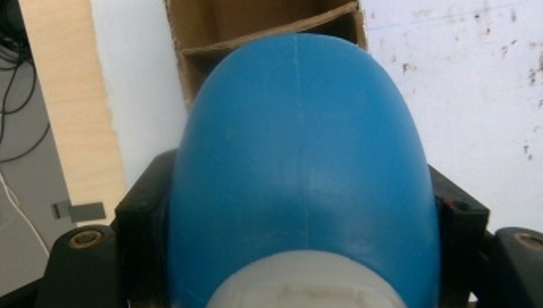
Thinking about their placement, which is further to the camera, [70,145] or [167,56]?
[70,145]

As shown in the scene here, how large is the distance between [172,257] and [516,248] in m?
0.069

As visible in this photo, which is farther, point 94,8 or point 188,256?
point 94,8

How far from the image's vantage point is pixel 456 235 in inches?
3.08

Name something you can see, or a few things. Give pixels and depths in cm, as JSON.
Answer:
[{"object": "bottle", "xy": [304, 180], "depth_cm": 6.8}, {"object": "box", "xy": [256, 7], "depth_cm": 32.8}]

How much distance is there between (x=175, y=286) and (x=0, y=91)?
128.8 centimetres

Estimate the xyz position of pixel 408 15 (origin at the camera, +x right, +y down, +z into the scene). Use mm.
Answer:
(128, -130, 328)

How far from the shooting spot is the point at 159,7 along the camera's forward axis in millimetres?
338

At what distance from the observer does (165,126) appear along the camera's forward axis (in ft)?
1.188

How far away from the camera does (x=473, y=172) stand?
35.4 centimetres

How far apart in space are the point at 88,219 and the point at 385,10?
0.403 meters

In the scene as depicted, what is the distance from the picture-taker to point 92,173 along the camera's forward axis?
396 mm

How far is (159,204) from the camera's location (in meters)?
0.076

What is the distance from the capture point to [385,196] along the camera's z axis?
7.1cm

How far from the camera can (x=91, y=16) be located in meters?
0.354

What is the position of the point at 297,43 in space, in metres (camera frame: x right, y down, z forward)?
(0.006, -0.028, 0.086)

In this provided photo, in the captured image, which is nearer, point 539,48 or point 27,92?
point 539,48

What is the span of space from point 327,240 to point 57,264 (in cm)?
5.0
